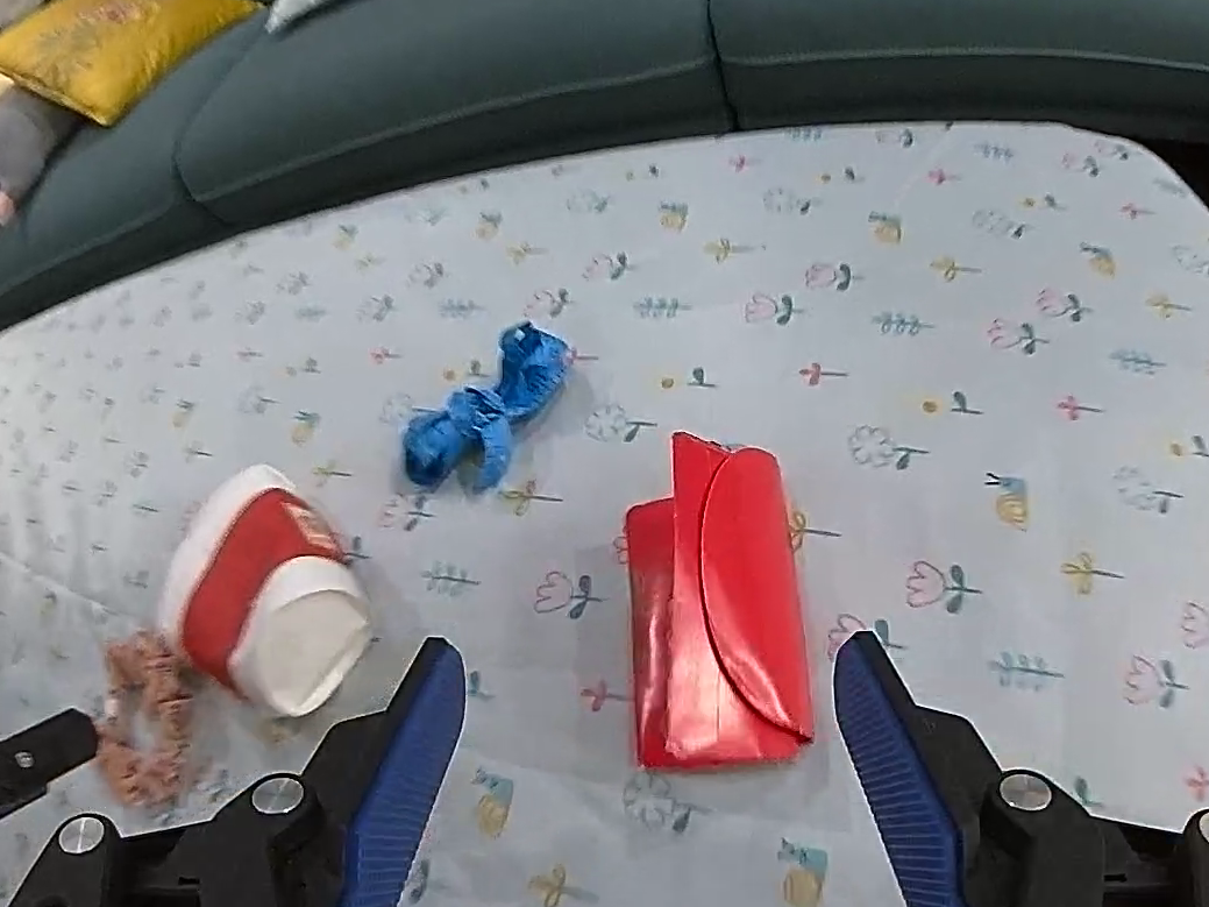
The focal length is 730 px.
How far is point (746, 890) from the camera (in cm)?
17.9
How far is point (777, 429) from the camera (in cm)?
25.3
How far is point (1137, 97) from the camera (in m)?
0.58
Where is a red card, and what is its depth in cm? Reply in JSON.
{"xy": [718, 637], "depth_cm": 18.2}
